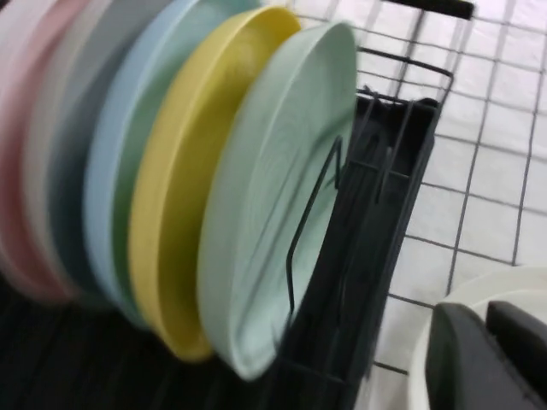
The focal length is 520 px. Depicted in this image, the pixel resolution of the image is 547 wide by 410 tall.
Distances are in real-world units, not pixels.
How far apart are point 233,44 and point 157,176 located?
6.7 cm

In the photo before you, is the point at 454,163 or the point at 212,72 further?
the point at 454,163

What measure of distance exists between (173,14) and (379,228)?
0.748 ft

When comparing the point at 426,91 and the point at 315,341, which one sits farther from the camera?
the point at 426,91

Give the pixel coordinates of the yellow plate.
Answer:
(175, 196)

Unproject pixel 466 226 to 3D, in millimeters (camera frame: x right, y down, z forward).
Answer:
(149, 13, 408)

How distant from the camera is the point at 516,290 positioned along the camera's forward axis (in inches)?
14.10

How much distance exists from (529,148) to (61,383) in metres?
0.407

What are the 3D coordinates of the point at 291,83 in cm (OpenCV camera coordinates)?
(0.6, -4.9, 20.1)

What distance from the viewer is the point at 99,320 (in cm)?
36.2

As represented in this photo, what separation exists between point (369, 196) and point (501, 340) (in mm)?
313

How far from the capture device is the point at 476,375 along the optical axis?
83mm

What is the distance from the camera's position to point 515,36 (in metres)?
0.521

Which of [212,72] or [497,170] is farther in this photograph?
[497,170]

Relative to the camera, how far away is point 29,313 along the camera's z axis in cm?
36.9

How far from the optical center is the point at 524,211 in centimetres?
41.5

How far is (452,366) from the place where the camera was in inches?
3.57

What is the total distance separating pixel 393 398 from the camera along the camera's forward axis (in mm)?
340
